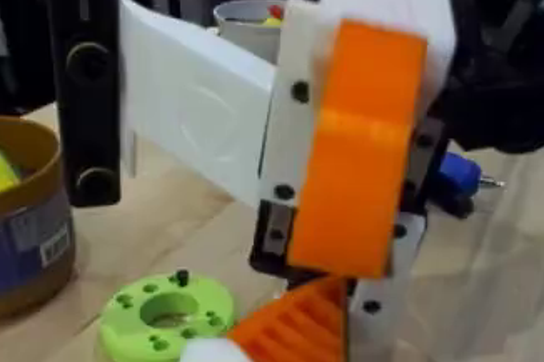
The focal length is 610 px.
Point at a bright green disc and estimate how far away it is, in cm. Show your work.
Pixel: (167, 309)
Edge pixels: (113, 360), (211, 279)
Apparent size = sqrt((211 - 113)**2 + (360 - 279)**2) = 127 px
True size ~ 8.6 cm
Depth = focal length * true size / apparent size = 610 * 8.6 / 127 = 41.3 cm
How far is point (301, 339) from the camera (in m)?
0.168
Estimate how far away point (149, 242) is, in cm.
50.1
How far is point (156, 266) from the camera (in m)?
0.476
